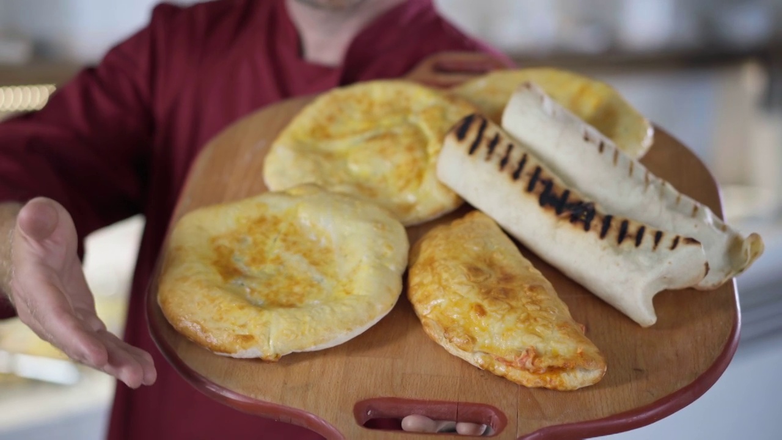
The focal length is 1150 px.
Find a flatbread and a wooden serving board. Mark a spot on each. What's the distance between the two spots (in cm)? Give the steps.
Flatbread: at (566, 220), depth ≈ 83.6 cm
Wooden serving board: at (443, 375), depth ≈ 76.8 cm
Offset across the image ≈ 13.8 cm
Depth offset = 83.6 − 76.8 = 6.8 cm
Distance = √(offset across the image² + depth offset²) = √(13.8² + 6.8²) = 15.4 cm
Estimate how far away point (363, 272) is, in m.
0.808
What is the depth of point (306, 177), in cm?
91.0
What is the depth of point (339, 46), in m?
1.118
